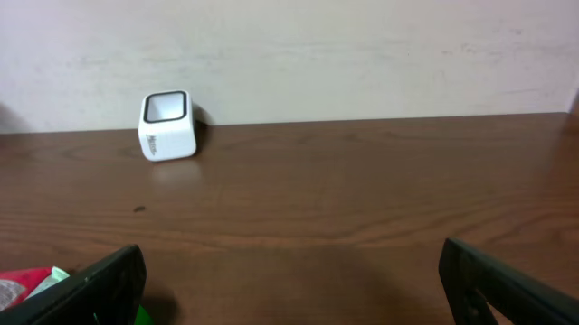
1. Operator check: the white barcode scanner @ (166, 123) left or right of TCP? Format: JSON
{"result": "left"}
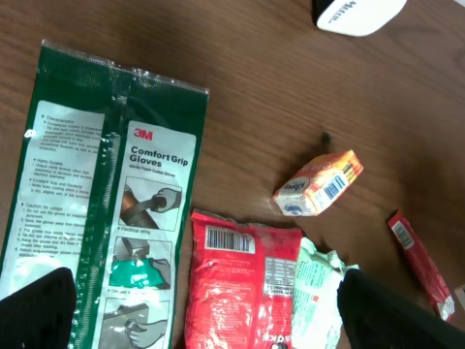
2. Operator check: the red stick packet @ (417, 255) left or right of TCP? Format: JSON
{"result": "right"}
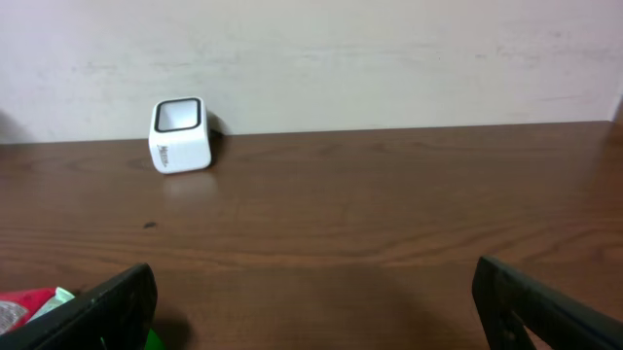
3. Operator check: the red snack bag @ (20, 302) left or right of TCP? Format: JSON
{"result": "left"}
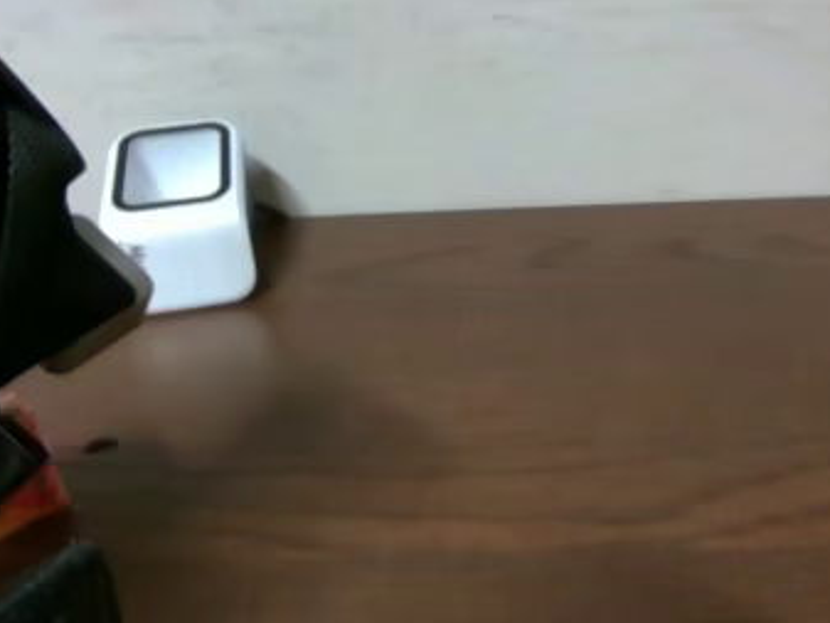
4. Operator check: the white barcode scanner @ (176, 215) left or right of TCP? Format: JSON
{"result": "left"}
